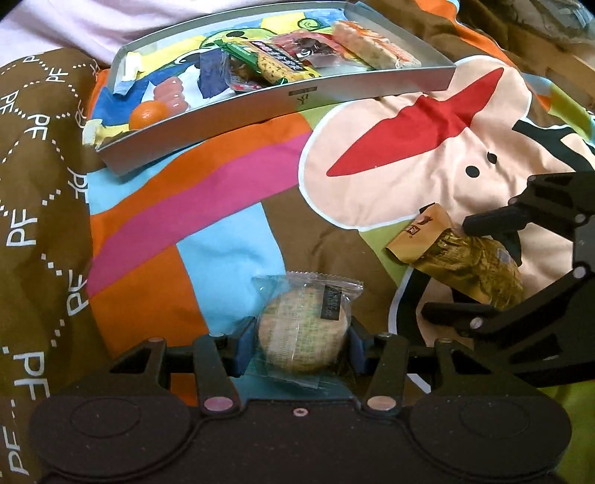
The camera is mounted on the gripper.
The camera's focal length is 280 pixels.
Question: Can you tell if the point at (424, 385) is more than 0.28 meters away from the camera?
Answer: No

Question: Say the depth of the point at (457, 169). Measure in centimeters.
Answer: Estimated at 20.9 centimeters.

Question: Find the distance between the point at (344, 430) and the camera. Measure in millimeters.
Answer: About 52 millimeters.

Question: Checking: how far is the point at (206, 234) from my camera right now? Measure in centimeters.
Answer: Maybe 17.0 centimeters.

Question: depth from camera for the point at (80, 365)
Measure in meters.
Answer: 0.125 meters, roughly.

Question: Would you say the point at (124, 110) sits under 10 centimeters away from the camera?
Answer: No

